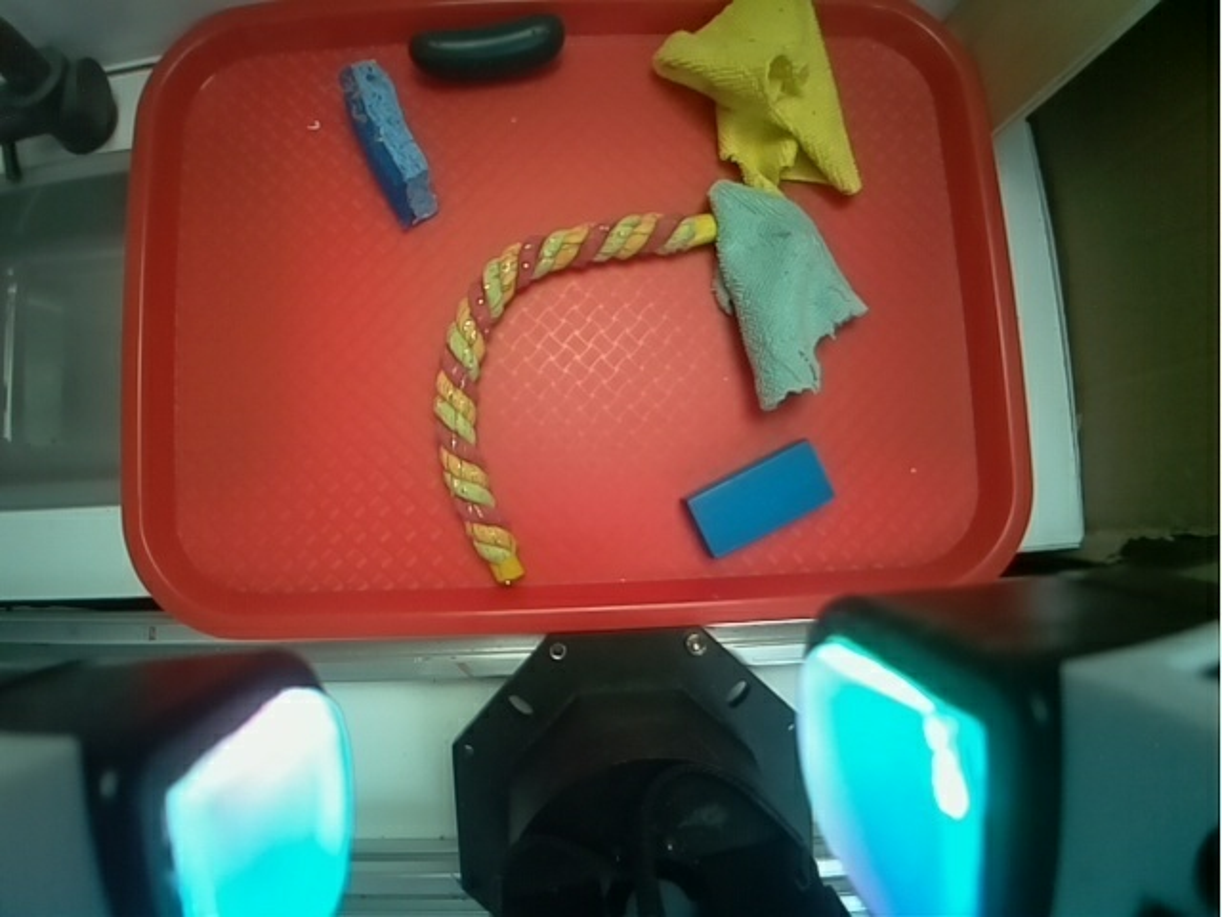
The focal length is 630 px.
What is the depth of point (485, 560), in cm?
28.4
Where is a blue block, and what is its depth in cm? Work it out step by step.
Position in the image: (762, 495)
Edge pixels: (698, 530), (824, 467)
Size in pixels = sqrt((824 - 698)^2 + (530 - 467)^2) = 141 px
Actual size ≈ 6.3 cm
Distance = focal length * actual size / size in pixels = 630 * 6.3 / 141 = 28.1 cm
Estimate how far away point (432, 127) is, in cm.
29.7
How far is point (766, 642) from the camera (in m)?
0.285
